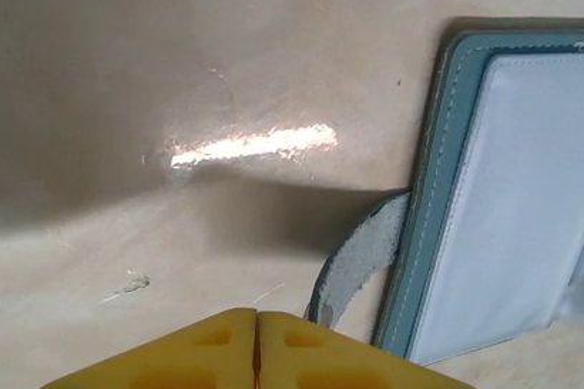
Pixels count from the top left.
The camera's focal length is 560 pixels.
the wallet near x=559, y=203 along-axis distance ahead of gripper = 0.06 m
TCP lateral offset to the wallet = 0.08 m right
